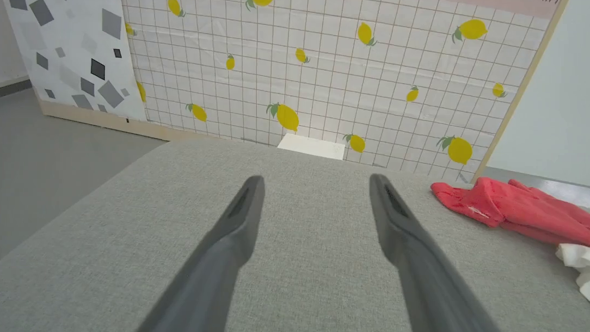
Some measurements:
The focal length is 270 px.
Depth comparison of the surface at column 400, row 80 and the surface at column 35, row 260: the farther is the surface at column 400, row 80.
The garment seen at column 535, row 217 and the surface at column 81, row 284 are 44.3cm apart.
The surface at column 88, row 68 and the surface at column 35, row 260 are 104.2cm apart.
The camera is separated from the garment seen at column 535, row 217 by 27.0cm.
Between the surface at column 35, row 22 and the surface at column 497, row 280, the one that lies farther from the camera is the surface at column 35, row 22.
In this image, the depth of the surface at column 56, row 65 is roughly 102.7cm.
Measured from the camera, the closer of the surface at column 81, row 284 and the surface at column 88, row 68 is the surface at column 81, row 284.
